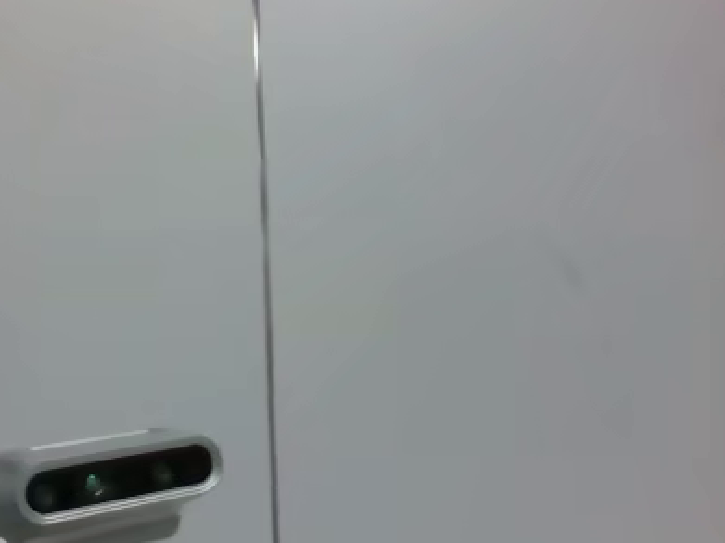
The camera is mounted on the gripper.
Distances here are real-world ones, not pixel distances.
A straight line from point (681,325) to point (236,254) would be 34.3 centimeters long.
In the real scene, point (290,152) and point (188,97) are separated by 8.0 centimeters, point to point.
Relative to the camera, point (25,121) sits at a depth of 73.4 centimeters.
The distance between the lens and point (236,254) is 76.4 centimeters.
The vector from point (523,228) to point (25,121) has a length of 36.2 centimeters.
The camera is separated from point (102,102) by 75.2 centimeters.
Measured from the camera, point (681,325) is 86.3 centimeters away.
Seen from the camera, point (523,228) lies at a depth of 83.7 centimeters.
